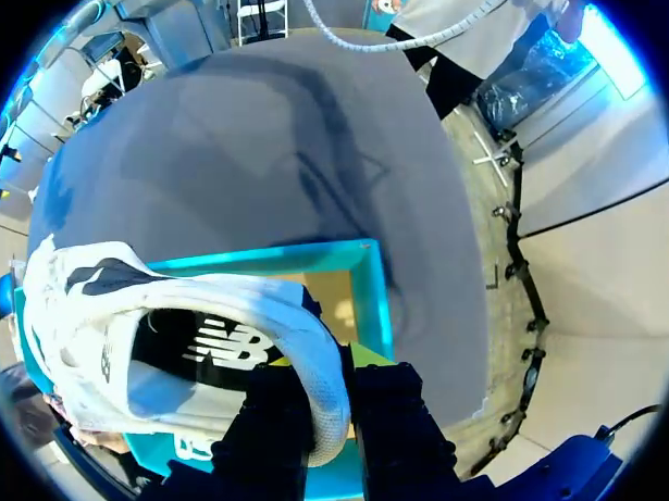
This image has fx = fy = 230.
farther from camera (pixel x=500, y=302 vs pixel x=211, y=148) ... Pixel x=500, y=302.
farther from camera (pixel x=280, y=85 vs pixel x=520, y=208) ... Pixel x=520, y=208.
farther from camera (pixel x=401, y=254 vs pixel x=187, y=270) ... Pixel x=401, y=254.
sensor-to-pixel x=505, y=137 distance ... 1317 millimeters.
